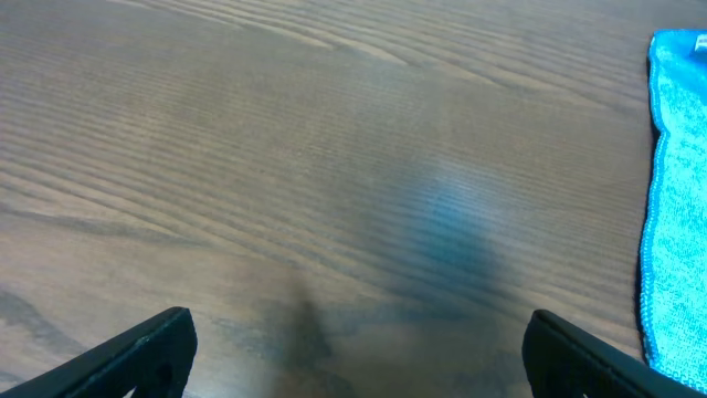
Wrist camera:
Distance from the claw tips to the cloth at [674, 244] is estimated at 22.3 cm.
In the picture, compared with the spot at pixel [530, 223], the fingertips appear lower.
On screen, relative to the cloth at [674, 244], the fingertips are lower.
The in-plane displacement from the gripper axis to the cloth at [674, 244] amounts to 19.0 cm right and 4.5 cm down.
